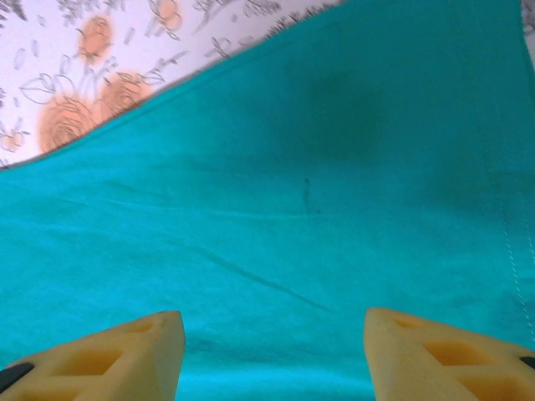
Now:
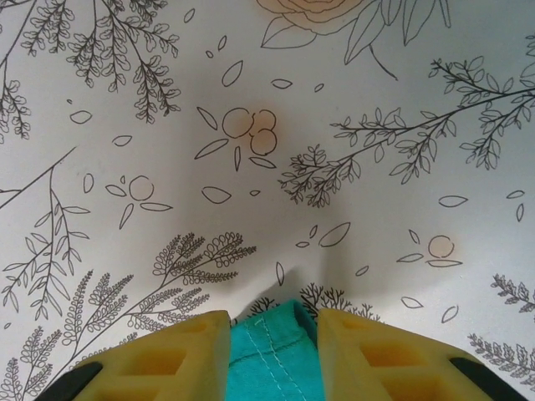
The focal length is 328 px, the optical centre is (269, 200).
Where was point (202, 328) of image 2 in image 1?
on the gripper
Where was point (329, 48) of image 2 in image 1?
out of view
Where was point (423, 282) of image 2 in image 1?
out of view
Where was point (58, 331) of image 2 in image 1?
out of view
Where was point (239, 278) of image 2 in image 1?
out of view
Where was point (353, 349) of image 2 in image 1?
on the gripper
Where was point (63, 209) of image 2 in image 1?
out of view
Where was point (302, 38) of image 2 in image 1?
out of view
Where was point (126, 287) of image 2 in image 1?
out of view
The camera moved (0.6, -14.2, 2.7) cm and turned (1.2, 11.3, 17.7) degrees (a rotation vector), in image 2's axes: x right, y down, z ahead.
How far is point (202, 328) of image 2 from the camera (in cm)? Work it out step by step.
In image 1: it moves with the camera, so can't triangulate
Depth ≈ 8.0 cm
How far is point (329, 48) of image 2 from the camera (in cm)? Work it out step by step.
In image 1: out of view, so can't triangulate
Depth ≈ 9.4 cm
